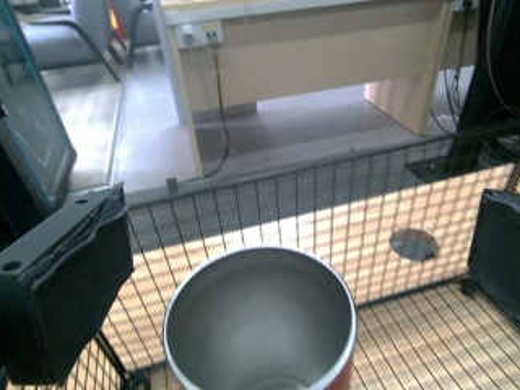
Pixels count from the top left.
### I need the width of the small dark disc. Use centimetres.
4.9

